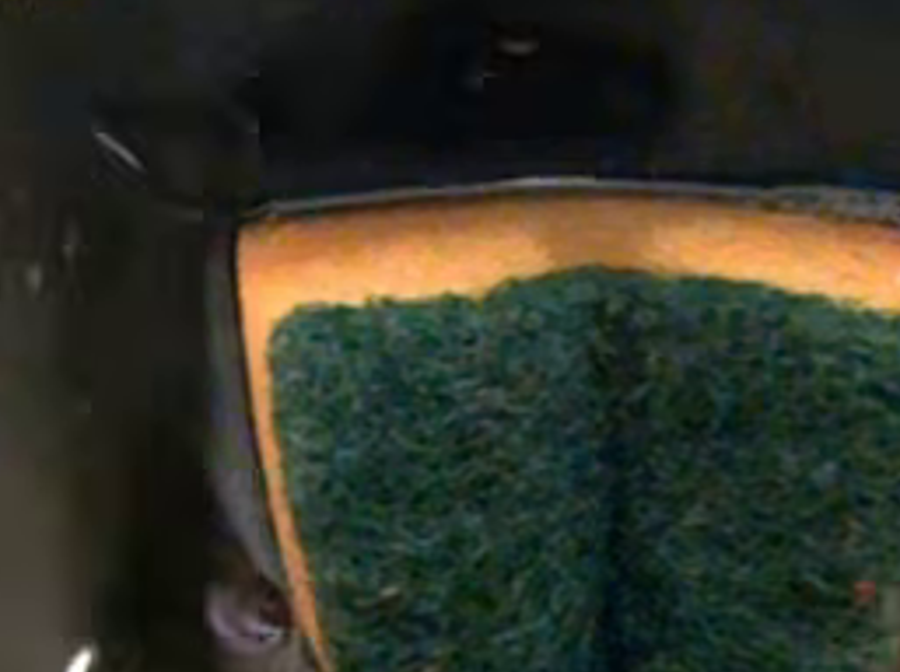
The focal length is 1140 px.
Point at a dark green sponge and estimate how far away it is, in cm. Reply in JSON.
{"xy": [621, 460], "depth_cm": 7.8}
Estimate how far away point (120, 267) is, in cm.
9.4
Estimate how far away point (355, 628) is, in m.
0.07
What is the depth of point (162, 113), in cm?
9.3
